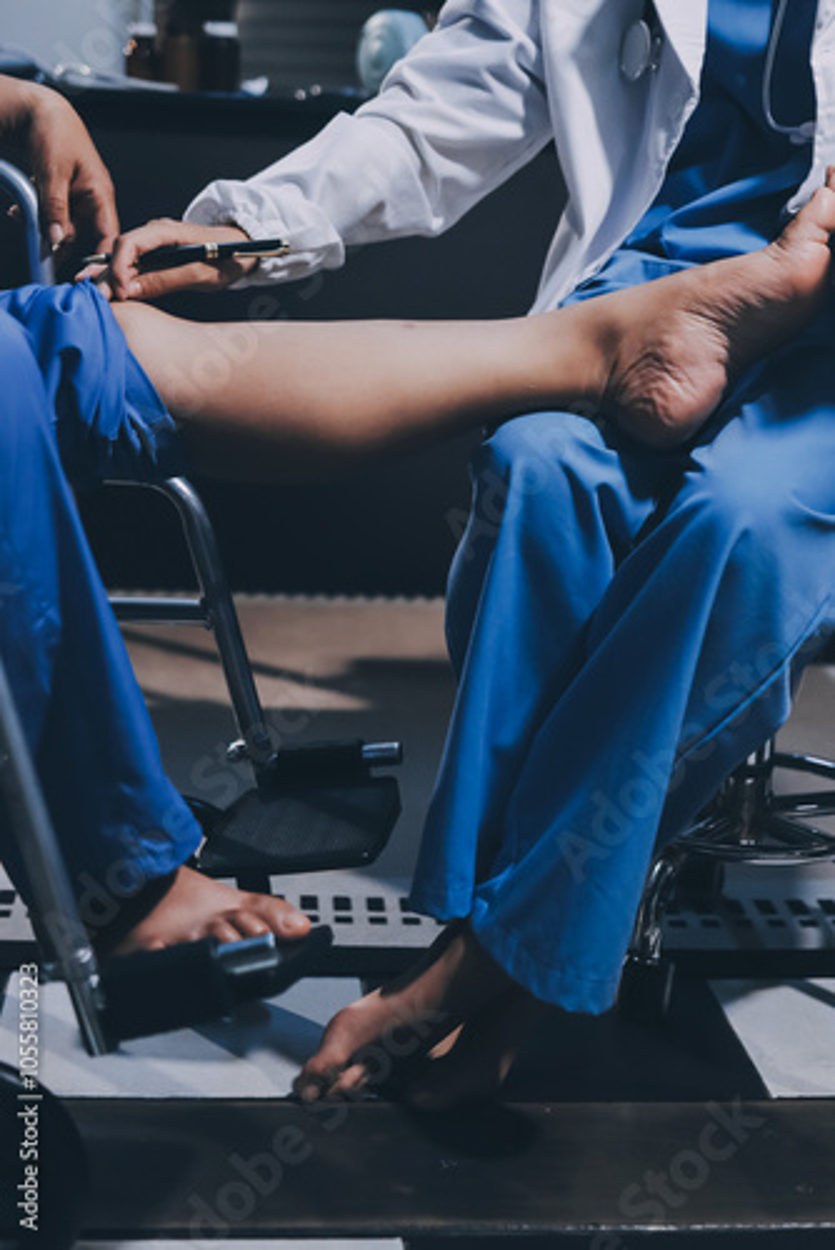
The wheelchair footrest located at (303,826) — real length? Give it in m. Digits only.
0.20
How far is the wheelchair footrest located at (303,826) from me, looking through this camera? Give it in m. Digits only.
2.19
